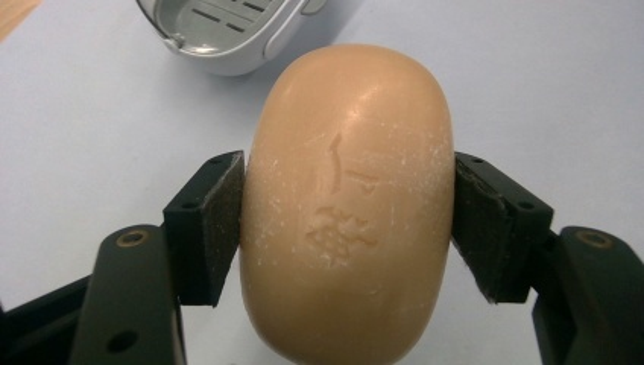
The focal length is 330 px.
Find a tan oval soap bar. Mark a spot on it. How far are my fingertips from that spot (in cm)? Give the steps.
Where the fingertips would meet: at (336, 168), depth ≈ 10.8 cm
Tan oval soap bar: at (350, 186), depth ≈ 7.7 cm
Forward = object depth − fingertip depth = 7.7 − 10.8 = -3.1 cm
Right of the fingertips ≈ 0.2 cm
Down from the fingertips ≈ 0.5 cm
Total distance = √(forward² + right² + down²) = √((-3.1)² + 0.2² + 0.5²) = 3.1 cm
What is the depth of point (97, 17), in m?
0.238
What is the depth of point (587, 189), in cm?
20.2
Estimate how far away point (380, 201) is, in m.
0.077
